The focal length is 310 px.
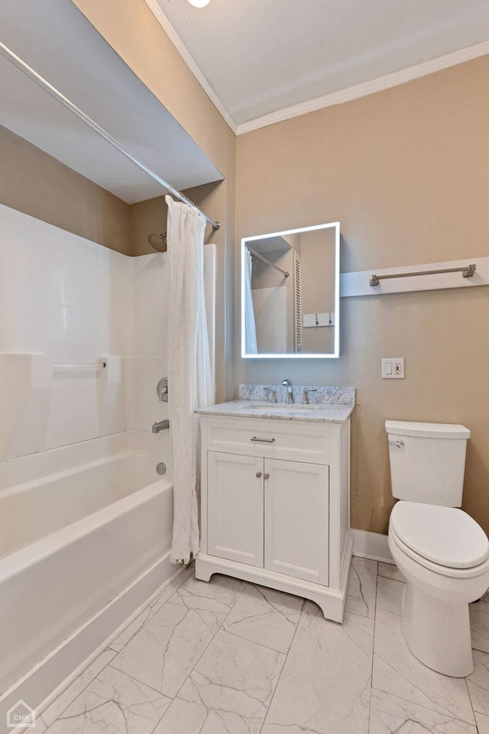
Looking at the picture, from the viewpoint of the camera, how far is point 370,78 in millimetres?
1696

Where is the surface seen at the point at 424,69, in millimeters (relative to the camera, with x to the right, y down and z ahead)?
(925, -1532, 1604)

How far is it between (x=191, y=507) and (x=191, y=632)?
1.63 feet

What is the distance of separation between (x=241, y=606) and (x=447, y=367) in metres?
1.52

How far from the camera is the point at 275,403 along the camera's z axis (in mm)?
1904

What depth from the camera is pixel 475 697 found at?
1.03 meters

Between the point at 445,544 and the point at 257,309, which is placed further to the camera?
the point at 257,309

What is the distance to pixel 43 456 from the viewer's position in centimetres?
173

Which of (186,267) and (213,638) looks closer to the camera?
(213,638)

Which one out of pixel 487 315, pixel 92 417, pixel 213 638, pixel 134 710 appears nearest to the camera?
pixel 134 710

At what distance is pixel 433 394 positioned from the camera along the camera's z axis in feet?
5.32

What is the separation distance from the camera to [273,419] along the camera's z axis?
4.74 feet

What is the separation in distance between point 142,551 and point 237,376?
111 cm

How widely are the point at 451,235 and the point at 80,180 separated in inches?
86.3

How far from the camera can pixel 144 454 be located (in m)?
2.22

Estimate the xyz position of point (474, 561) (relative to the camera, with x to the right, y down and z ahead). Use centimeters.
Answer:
(76, 64, 103)

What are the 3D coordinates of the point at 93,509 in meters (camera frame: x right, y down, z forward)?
(-0.93, 0.88, 1.92)

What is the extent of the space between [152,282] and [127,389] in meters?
0.80

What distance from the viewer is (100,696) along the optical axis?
1.03 meters

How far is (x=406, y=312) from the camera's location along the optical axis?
65.6 inches

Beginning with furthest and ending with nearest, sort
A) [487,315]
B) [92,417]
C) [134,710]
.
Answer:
[92,417], [487,315], [134,710]

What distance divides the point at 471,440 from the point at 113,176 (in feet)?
8.52

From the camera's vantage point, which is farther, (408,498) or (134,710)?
(408,498)
